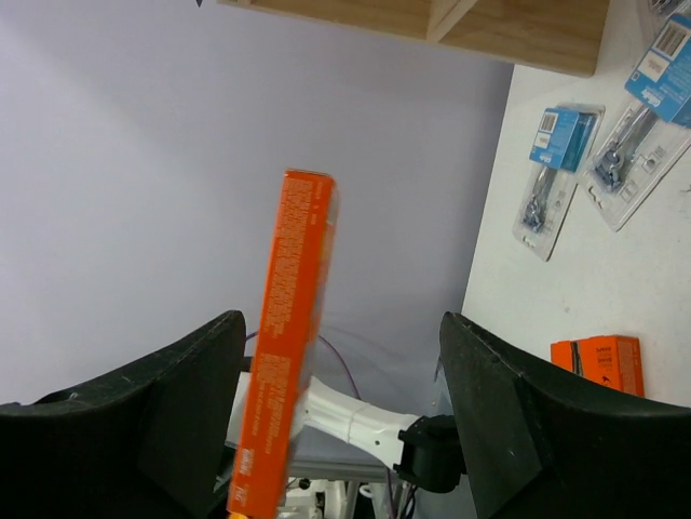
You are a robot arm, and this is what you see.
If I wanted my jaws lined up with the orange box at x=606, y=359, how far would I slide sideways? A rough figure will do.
Estimate: 25 centimetres right.
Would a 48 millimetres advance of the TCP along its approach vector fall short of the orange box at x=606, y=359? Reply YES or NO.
YES
